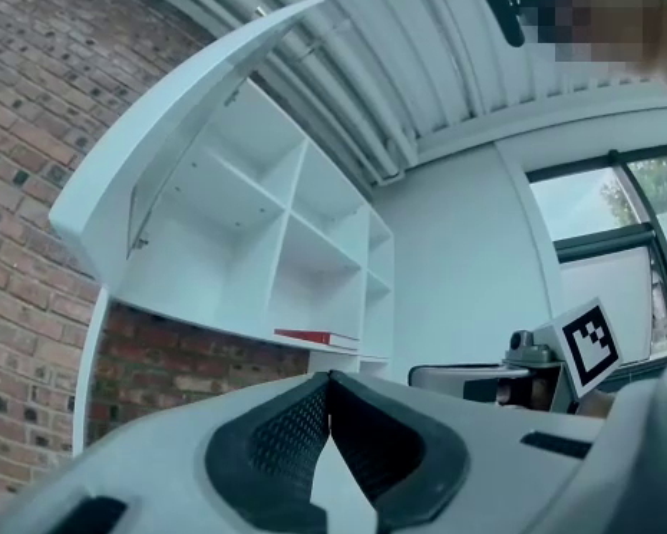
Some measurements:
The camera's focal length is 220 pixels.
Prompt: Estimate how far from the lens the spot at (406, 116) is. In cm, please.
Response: Approximately 142.6 cm

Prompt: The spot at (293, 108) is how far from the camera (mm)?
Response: Approximately 1113 mm

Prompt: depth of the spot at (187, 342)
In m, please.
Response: Approximately 0.533 m

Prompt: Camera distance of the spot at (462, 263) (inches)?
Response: Approximately 47.2 in

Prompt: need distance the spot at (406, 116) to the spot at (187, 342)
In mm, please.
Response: Approximately 1906 mm

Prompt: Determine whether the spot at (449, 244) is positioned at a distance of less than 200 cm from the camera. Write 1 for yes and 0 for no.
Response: 1

